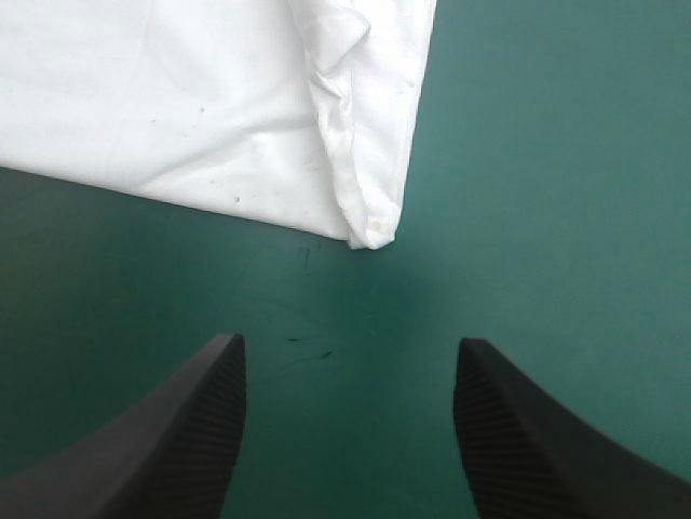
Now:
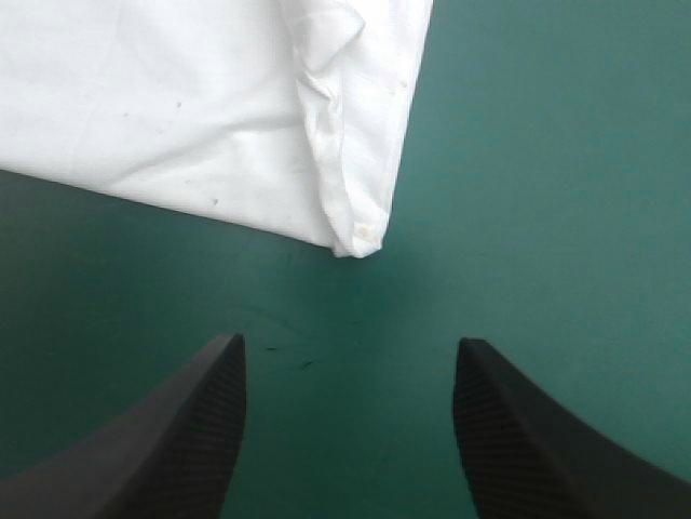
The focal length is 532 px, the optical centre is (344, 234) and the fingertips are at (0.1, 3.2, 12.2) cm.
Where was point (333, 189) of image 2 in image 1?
[346, 183]
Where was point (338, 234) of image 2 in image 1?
[352, 226]
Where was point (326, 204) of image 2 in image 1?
[340, 198]
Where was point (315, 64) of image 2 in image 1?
[326, 65]
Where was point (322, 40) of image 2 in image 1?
[331, 43]
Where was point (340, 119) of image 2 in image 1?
[351, 117]
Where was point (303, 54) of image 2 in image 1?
[314, 57]
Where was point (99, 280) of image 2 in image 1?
[131, 277]
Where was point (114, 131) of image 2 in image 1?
[143, 136]
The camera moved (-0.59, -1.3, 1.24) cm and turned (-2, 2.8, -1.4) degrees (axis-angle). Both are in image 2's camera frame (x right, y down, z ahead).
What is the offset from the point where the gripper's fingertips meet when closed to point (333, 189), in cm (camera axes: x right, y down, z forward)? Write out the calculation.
In image 1: (346, 183)
Lens distortion: small
With the camera's turn undone = (346, 183) rotated by (2, -2.8, 1.4) degrees = (321, 164)
Disparity in y = 164 - 189 = -25 px
Pixels from centre = 164 - 234 = -70 px
Depth = (focal length * move down - pixels from centre * move ahead) / disparity = (532 * (-1.3) - (-70) * 1.24) / (-25) = (-691.6 - (-86.8)) / (-25) = -604.8 / (-25) = 24.2 cm
Right of the camera = (x - centre x) * depth / focal length = (333 - 344) * 24.2 / 532 = -0.5 cm
Down from the camera = (y - centre y) * depth / focal length = (189 - 234) * 24.2 / 532 = -2.0 cm
Offset = (right, down, depth) - fingertips = (-0.5, -2.0, 24.2) - (0.1, 3.2, 12.2) = (-0.6, -5.2, 12.0) cm
Is that point where the fingertips would close? no
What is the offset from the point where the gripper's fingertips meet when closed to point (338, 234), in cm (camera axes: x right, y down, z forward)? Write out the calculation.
In image 1: (352, 226)
Lens distortion: small
With the camera's turn undone = (352, 226) rotated by (2, -2.8, 1.4) degrees = (326, 207)
Disparity in y = 207 - 234 = -27 px
Pixels from centre = 207 - 234 = -27 px
Depth = (focal length * move down - pixels from centre * move ahead) / disparity = (532 * (-1.3) - (-27) * 1.24) / (-27) = (-691.6 - (-33.48)) / (-27) = -658.12 / (-27) = 24.4 cm
Right of the camera = (x - centre x) * depth / focal length = (338 - 344) * 24.4 / 532 = -0.3 cm
Down from the camera = (y - centre y) * depth / focal length = (234 - 234) * 24.4 / 532 = 0.0 cm
Offset = (right, down, depth) - fingertips = (-0.3, 0.0, 24.4) - (0.1, 3.2, 12.2) = (-0.4, -3.2, 12.2) cm
Is that point where the fingertips would close? no
